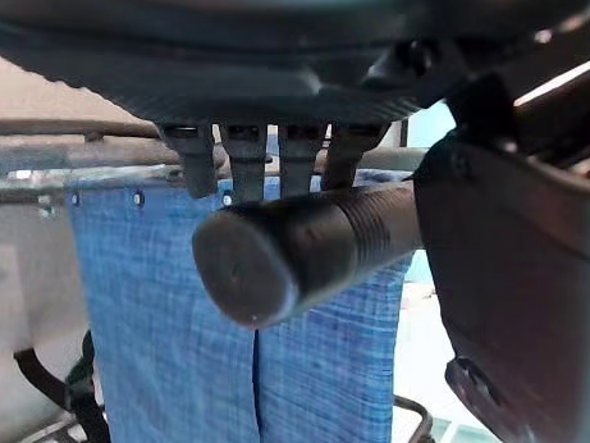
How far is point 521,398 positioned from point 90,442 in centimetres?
70.7

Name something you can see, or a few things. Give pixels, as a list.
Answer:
- black ribbed push handle (300, 254)

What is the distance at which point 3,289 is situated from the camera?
63.0 cm

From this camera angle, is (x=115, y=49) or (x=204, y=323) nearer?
(x=115, y=49)

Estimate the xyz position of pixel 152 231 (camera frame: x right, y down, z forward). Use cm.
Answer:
(-13.1, 0.9, 35.2)

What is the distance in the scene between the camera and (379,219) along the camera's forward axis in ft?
0.351

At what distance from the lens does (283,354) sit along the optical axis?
306 mm

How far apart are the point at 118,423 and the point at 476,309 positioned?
540 millimetres

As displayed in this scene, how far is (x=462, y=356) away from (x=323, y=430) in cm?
24.7

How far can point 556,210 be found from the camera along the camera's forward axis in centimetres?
5.4

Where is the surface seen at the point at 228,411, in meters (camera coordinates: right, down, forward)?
(-0.062, 0.177, 0.347)

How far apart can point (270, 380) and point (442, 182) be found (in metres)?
0.289

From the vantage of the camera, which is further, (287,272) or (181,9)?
(287,272)

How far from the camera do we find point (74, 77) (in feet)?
0.203

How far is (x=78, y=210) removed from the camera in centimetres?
42.5

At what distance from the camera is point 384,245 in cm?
10.7

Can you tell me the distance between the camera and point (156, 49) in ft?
0.179

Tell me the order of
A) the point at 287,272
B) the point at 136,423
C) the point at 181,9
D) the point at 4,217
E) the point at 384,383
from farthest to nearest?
the point at 4,217 > the point at 136,423 > the point at 384,383 > the point at 287,272 > the point at 181,9
